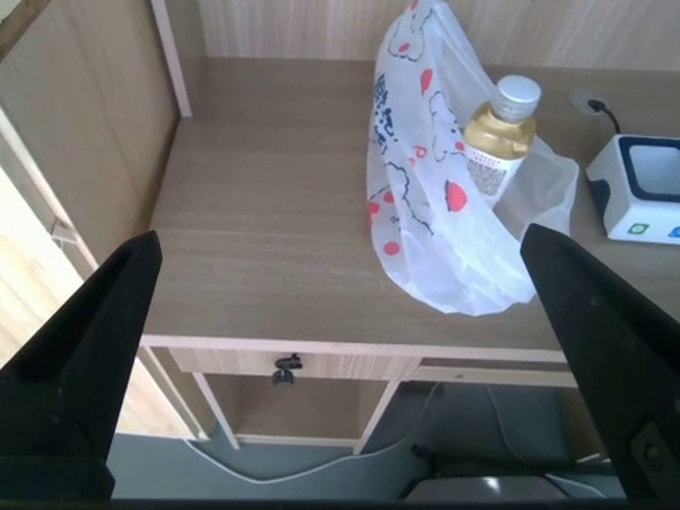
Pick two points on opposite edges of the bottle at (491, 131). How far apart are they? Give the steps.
True span: about 6.0 cm
Endpoints: (470, 119), (526, 152)
Span in the image = sqrt((526 - 470)^2 + (152 - 119)^2) = 65 px
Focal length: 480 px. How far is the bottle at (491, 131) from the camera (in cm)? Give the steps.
Distance from the camera = focal length * true span / span in the image = 480 * 6.0 / 65 = 44.3 cm
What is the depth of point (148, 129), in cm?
57.3
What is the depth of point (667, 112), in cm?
67.8
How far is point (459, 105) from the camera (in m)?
0.60
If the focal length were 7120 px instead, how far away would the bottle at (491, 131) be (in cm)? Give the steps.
Distance from the camera = focal length * true span / span in the image = 7120 * 6.0 / 65 = 657.2 cm
